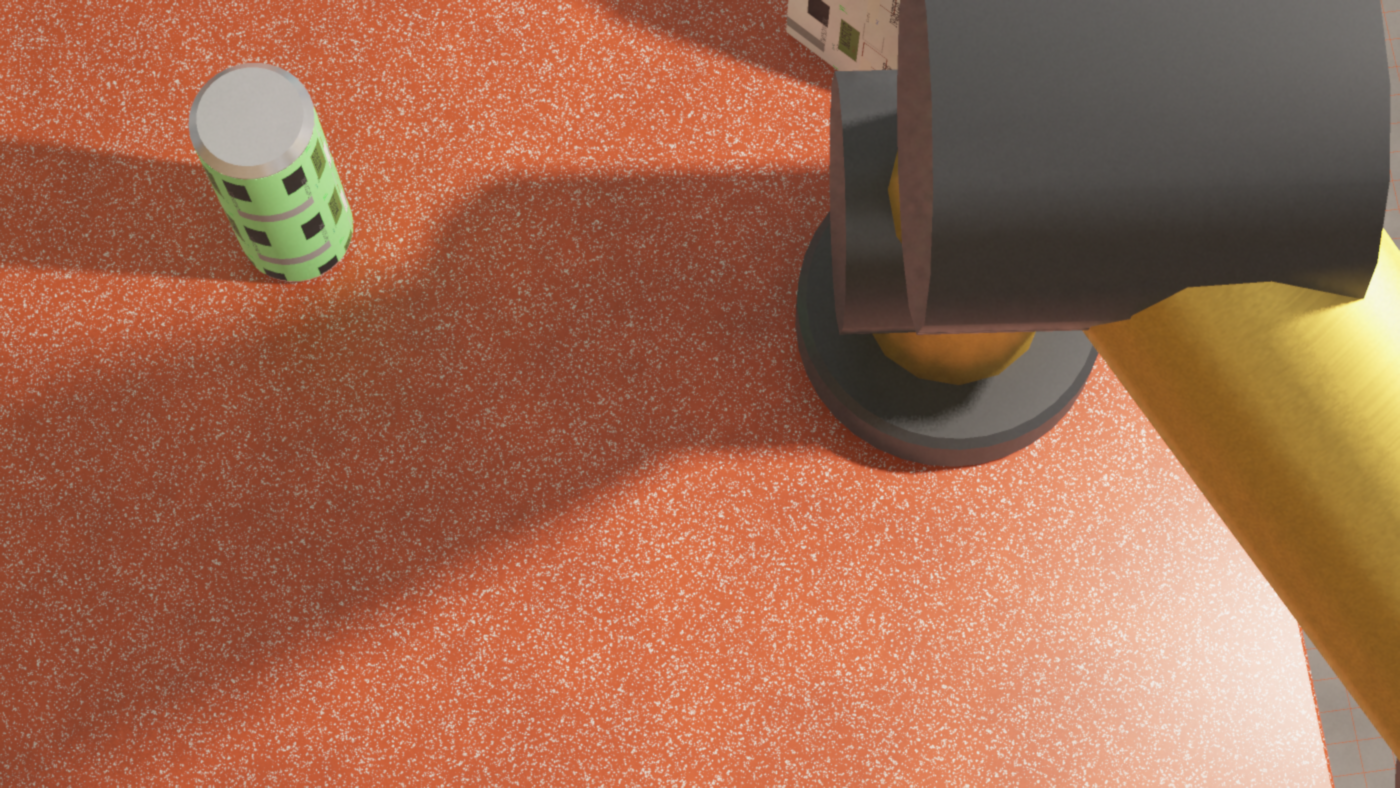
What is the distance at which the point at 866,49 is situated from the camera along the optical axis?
3.942ft

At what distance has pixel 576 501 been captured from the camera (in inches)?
46.54

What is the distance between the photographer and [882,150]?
3.317 feet

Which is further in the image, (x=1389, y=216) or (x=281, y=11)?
(x=1389, y=216)

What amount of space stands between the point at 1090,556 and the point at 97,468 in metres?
0.452

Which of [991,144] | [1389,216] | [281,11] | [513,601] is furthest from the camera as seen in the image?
[1389,216]

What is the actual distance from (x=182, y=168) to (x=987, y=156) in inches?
25.94

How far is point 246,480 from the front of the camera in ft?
3.890

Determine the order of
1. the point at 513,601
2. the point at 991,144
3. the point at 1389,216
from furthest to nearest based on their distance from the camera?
the point at 1389,216
the point at 513,601
the point at 991,144

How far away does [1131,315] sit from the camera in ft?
2.261

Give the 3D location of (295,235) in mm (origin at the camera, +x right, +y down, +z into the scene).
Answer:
(-179, -70, 1157)

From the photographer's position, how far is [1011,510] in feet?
3.872

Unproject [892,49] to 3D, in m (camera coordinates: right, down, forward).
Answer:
(0.087, -0.156, 1.181)

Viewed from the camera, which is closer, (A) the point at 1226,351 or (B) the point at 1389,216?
(A) the point at 1226,351

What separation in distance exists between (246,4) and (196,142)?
0.603 ft

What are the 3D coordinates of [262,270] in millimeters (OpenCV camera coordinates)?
(-202, -57, 1207)

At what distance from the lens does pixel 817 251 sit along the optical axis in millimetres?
1181

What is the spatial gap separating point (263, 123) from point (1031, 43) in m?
0.511

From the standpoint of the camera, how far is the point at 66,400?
1197 millimetres

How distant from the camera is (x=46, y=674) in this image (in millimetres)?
1159

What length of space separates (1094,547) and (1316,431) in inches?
19.30

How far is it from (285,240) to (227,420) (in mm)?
93
